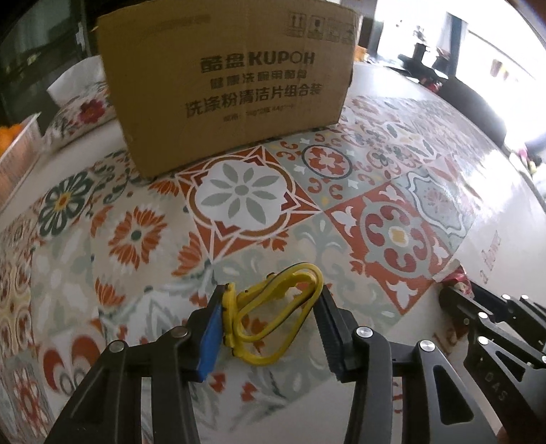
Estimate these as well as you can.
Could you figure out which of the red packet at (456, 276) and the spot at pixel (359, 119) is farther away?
spot at pixel (359, 119)
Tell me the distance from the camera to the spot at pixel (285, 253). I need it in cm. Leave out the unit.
14.6
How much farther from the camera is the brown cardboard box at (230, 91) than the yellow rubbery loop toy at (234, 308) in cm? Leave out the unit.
4.7
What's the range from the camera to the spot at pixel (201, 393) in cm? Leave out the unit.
9.0
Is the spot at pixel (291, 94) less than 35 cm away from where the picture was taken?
yep
